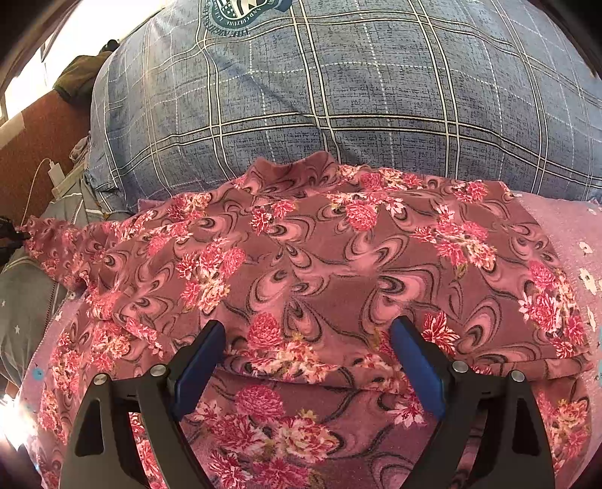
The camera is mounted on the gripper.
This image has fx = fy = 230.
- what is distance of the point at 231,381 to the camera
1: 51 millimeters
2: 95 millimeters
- 2
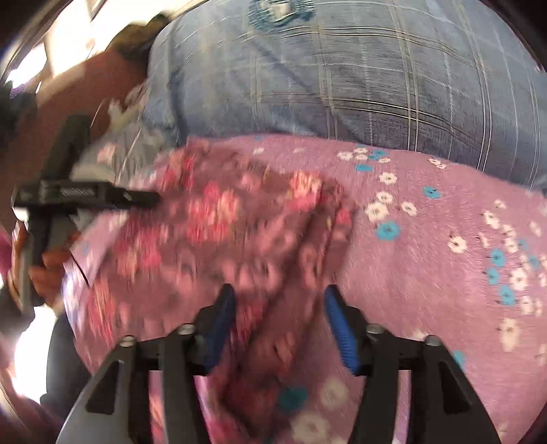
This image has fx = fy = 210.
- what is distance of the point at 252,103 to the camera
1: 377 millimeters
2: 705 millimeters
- 1
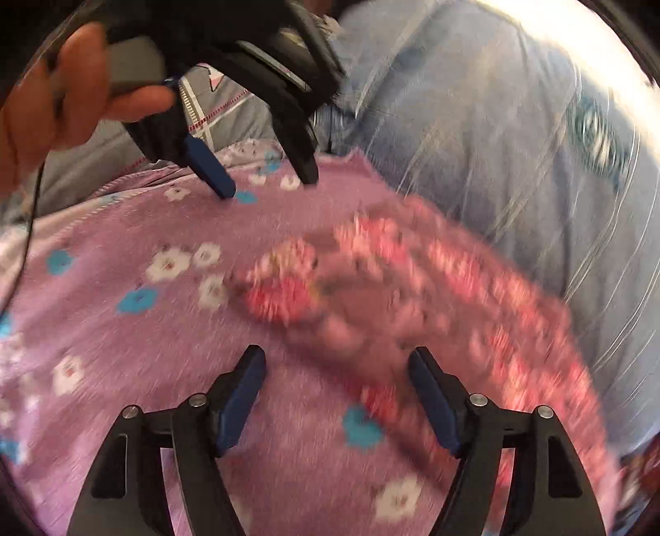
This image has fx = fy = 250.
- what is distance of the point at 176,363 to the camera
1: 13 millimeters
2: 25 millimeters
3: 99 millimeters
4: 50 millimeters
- 3
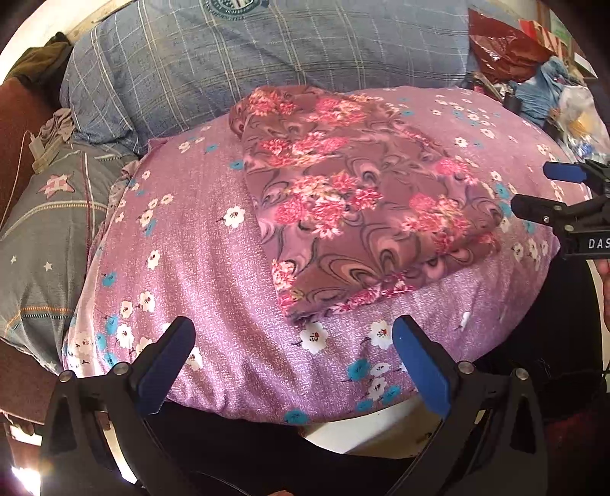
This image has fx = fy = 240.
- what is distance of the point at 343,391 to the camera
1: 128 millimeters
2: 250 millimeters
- 1
